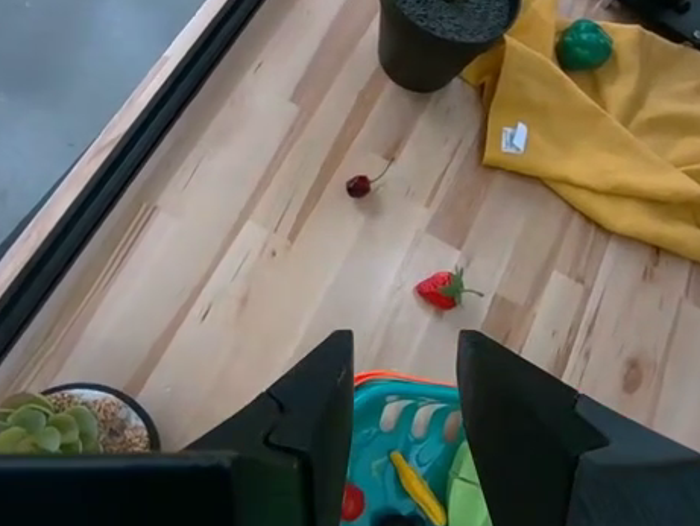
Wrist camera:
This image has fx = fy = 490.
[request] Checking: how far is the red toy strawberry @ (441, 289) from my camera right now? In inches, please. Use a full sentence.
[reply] Relative to the camera, the red toy strawberry @ (441, 289) sits at a depth of 15.9 in.
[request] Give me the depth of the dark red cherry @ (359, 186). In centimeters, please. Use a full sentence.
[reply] The distance between the lens and the dark red cherry @ (359, 186) is 43.0 cm.
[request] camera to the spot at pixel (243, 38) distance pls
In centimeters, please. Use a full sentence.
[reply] The z-distance from the camera to the spot at pixel (243, 38) is 46.6 cm.
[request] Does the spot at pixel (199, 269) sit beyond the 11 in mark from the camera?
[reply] yes
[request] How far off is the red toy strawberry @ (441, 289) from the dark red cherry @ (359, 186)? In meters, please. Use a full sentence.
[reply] Going straight from the dark red cherry @ (359, 186) to the red toy strawberry @ (441, 289) covers 0.114 m.
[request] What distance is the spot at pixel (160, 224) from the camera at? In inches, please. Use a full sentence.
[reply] Looking through the camera, the spot at pixel (160, 224) is about 16.0 in away.
